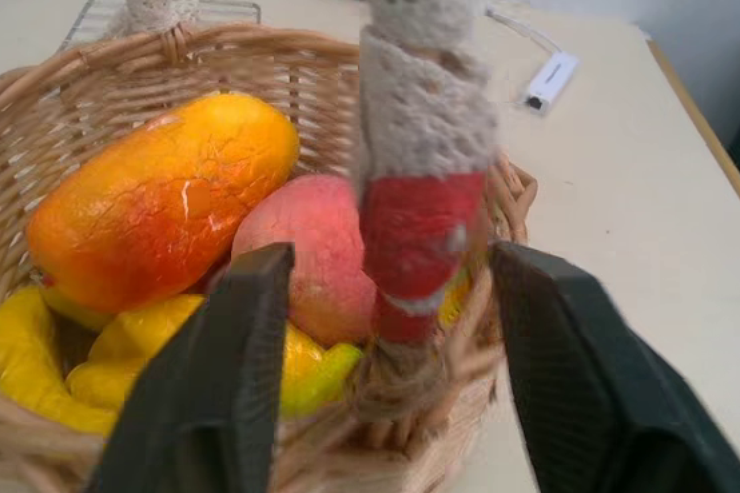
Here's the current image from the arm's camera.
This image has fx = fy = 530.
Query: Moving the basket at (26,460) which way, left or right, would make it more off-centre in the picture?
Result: left
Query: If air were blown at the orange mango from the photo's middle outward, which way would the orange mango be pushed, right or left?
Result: left
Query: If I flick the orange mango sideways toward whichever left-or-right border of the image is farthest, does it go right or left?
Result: right
